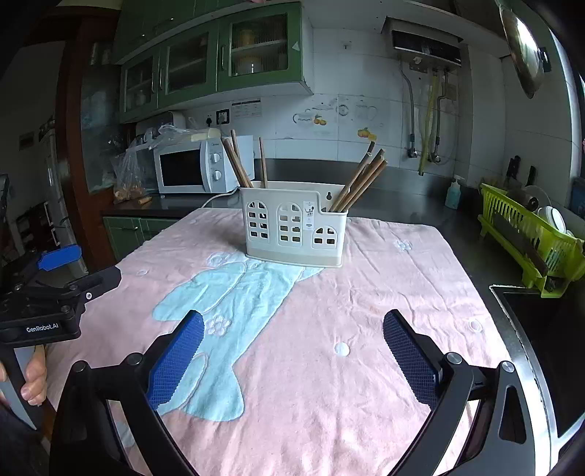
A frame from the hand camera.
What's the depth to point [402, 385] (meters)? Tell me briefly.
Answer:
Point [402, 385] has a depth from the camera of 0.20 meters.
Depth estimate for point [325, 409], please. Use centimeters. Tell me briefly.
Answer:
The distance between the lens and point [325, 409] is 19 centimeters.
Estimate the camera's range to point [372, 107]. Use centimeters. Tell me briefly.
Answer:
Point [372, 107] appears at a camera distance of 91 centimeters.
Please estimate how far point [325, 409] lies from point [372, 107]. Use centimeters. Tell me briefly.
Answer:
The estimated distance from point [372, 107] to point [325, 409] is 119 centimeters.
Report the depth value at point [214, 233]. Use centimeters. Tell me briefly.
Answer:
Looking through the camera, point [214, 233] is about 56 centimeters away.
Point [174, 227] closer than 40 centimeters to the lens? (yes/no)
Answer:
No.
